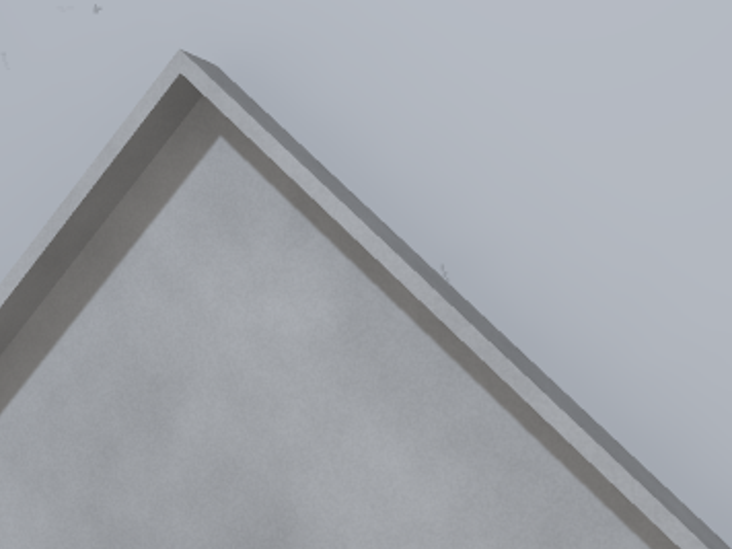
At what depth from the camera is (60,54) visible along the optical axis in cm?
24.4

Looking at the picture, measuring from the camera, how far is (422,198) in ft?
0.695

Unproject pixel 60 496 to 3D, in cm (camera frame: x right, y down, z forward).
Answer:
(-7.5, 5.5, 24.0)

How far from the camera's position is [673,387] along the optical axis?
193 millimetres

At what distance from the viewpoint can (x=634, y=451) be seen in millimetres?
196

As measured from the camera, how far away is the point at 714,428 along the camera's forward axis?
19.0 centimetres

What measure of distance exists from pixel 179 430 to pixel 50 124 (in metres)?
0.085

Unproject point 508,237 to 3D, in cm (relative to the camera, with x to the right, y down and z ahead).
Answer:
(3.1, -0.8, 20.5)

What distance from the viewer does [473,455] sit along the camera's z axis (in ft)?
0.670

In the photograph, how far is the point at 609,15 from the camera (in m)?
0.198

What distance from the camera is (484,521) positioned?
0.203m
